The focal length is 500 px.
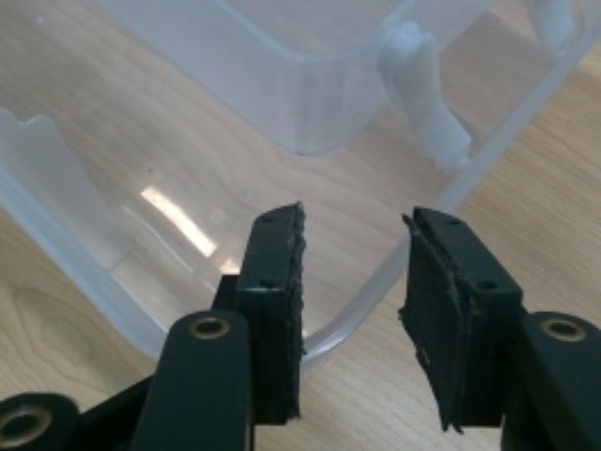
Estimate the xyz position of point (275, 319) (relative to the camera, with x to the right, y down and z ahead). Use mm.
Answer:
(-4, 15, 78)

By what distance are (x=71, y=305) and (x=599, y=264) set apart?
0.753ft

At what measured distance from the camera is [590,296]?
214 millimetres

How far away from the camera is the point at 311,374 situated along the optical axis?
0.196 meters

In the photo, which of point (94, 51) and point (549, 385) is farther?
point (94, 51)

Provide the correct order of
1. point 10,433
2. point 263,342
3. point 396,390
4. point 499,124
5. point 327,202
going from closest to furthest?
point 10,433, point 263,342, point 396,390, point 327,202, point 499,124

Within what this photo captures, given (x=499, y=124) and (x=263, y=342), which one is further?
(x=499, y=124)

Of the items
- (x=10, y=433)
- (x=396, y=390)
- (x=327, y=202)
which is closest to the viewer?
(x=10, y=433)

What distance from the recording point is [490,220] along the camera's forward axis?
0.749 ft

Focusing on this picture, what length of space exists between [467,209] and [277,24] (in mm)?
156

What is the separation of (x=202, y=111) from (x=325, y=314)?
119mm

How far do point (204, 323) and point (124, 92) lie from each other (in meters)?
0.210

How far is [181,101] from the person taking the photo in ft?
0.823

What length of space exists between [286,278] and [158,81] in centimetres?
20.7

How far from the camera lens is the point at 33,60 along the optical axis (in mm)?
260

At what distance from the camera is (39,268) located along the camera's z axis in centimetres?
21.1

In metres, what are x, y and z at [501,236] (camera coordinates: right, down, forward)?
(0.092, 0.005, 0.225)

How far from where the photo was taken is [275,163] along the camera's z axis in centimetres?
23.6

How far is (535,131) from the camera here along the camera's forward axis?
0.252 m

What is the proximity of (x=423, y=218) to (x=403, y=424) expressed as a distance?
114 mm

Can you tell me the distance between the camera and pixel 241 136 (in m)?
0.243

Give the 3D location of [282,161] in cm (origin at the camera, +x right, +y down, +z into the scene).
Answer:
(-0.9, -3.1, 23.7)
